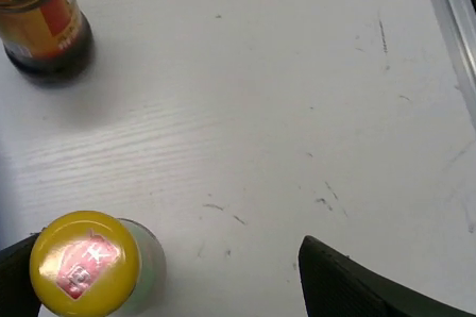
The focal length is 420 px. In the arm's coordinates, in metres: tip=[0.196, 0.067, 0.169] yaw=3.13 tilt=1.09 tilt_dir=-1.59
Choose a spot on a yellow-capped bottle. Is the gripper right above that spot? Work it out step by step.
Yellow-capped bottle: at (97, 263)
Where the gripper would land: (177, 265)
Error right in the picture ~ -0.023 m
Error up in the picture ~ -0.007 m
Picture right, in the arm's axes = (cos(yaw), sin(yaw)) = (cos(3.13), sin(3.13)) = (-1.000, 0.012)
Picture up, in the arm's axes = (-sin(yaw), cos(yaw)) = (-0.012, -1.000)
Move = error right * picture right + error up * picture up = -0.023 * (-1.000, 0.012) + (-0.007) * (-0.012, -1.000) = (0.023, 0.007) m
Goal = tip + move = (0.196, 0.067) + (0.023, 0.007) = (0.219, 0.074) m
Length of the move = sqrt(0.023**2 + 0.007**2) = 0.024 m
Lined up (within 0.02 m)? 0.024 >= 0.02, so no
